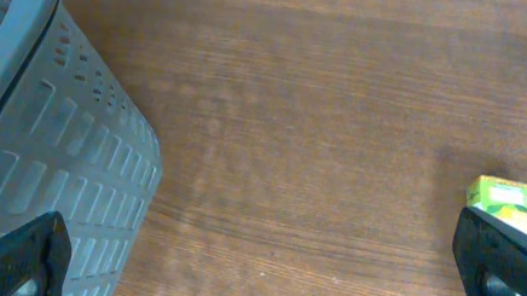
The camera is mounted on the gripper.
Say whether the yellow-green pack is left of the gripper. No.
If I wanted my jaws lined up with the grey perforated basket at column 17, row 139, how far would I slide sideways in millimetres? A rough figure will do. left 111
The yellow-green pack is how far from the camera in millimetres? A rough figure will do. 319
